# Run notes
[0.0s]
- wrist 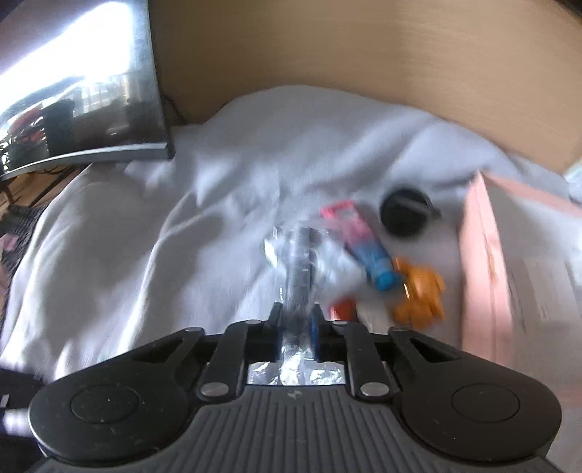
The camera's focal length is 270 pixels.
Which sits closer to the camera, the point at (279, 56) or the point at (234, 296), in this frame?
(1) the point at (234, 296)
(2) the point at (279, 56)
(1)
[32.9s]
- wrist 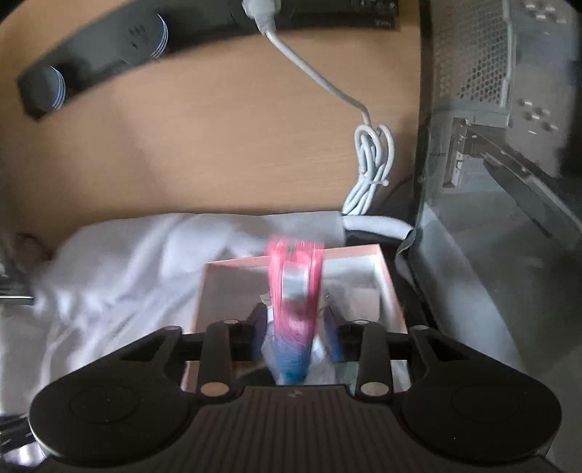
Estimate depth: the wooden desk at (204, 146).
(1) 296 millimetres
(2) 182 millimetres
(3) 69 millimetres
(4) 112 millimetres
(1)
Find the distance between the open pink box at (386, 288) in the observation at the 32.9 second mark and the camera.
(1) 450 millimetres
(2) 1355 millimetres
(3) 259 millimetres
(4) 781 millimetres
(3)
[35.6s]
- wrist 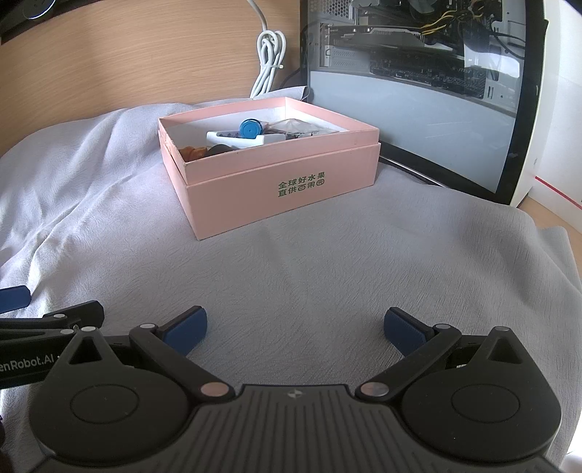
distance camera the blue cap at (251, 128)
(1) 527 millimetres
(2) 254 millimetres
(2)
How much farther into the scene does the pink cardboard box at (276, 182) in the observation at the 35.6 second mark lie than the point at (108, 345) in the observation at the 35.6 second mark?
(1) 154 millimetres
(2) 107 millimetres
(1)
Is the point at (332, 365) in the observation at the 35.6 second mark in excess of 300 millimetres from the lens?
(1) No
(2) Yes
(1)
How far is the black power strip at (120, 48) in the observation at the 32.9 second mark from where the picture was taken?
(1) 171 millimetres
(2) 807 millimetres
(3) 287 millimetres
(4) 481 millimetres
(1)
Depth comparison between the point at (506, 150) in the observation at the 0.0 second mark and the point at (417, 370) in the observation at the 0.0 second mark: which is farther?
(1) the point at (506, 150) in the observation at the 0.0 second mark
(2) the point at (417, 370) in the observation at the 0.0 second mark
(1)
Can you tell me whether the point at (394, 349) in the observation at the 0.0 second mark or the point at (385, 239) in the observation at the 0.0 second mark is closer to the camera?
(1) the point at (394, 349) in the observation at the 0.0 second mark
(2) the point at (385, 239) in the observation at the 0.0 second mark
(1)
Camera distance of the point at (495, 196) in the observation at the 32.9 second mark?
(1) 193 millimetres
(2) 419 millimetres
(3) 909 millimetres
(1)
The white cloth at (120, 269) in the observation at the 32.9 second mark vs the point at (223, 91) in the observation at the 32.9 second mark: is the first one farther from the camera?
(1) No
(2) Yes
(2)
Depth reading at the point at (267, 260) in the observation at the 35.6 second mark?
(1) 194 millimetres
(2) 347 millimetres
(1)
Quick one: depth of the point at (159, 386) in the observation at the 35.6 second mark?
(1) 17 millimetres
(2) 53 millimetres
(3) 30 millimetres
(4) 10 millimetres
(2)
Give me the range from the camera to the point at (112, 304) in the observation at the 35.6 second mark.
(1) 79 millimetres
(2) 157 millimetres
(2)
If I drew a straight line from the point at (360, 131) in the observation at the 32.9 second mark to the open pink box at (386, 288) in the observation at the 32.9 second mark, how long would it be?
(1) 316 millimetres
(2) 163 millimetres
(2)
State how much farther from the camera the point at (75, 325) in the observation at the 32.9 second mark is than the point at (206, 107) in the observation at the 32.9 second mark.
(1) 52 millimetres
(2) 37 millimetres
(1)
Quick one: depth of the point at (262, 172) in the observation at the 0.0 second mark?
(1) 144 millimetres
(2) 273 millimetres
(2)
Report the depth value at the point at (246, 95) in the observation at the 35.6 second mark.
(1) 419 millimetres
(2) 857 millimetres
(1)
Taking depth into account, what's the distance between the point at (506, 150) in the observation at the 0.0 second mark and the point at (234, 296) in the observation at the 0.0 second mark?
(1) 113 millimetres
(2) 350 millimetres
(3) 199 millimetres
(2)
